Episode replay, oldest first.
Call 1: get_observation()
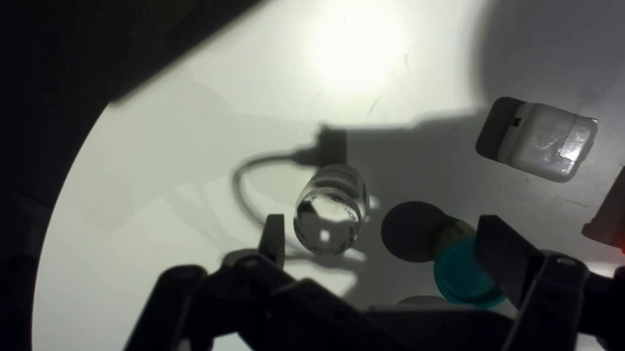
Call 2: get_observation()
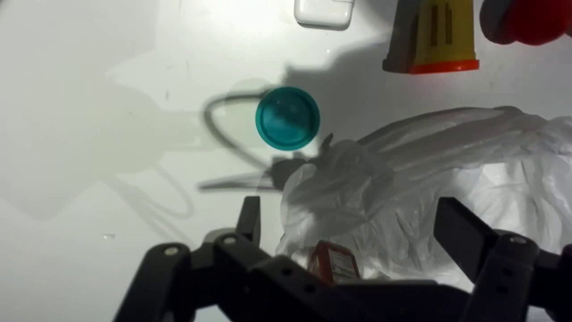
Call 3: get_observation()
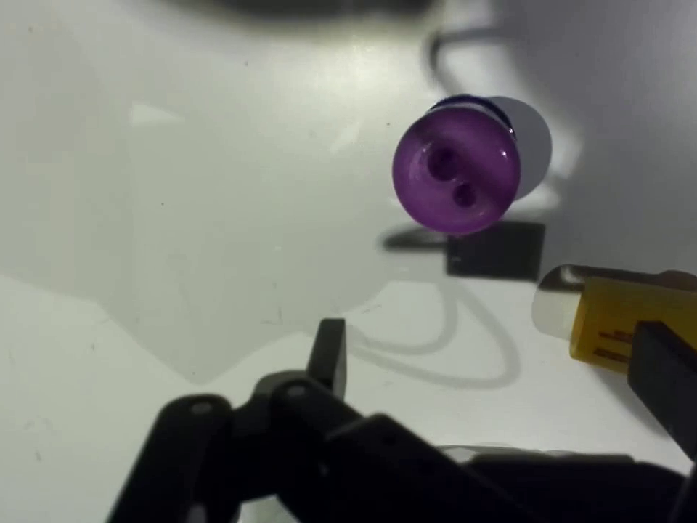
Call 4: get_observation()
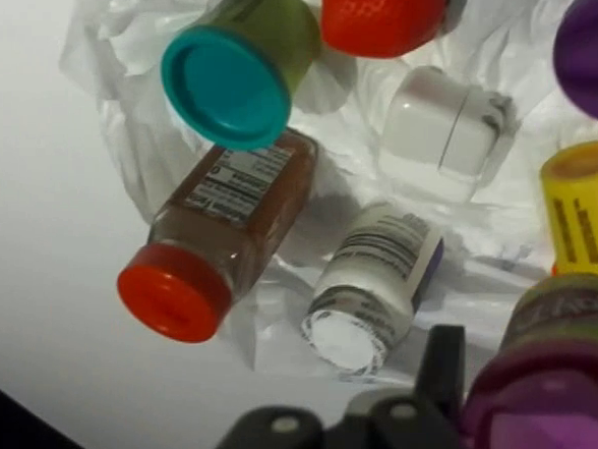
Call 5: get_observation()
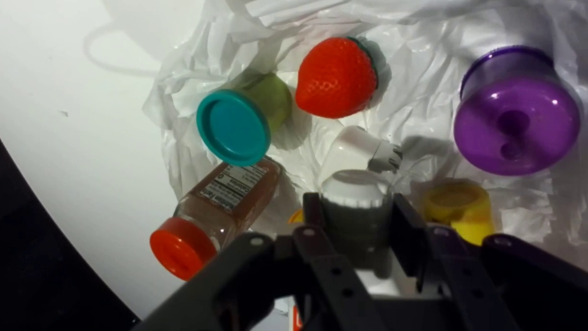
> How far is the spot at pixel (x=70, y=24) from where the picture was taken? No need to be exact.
0.31 meters
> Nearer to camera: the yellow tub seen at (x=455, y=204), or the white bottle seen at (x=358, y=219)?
The white bottle
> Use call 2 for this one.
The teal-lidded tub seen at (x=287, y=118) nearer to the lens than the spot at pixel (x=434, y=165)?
Yep
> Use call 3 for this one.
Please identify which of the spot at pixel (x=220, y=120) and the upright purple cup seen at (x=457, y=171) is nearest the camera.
The upright purple cup seen at (x=457, y=171)
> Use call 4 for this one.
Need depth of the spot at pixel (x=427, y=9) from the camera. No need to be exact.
0.26 meters
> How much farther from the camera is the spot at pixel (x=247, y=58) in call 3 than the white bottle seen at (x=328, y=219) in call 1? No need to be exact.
0.04 meters
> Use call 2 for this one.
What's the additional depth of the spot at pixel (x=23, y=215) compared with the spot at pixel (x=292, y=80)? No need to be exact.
0.06 meters
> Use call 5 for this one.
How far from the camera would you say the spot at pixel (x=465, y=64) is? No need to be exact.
0.19 meters
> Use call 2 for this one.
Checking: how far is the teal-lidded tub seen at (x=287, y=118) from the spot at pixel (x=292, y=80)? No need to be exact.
0.06 meters
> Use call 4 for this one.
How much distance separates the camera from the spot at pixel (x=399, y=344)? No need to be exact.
0.33 meters
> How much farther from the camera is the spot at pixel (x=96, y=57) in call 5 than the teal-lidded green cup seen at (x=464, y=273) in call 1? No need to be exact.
0.09 meters
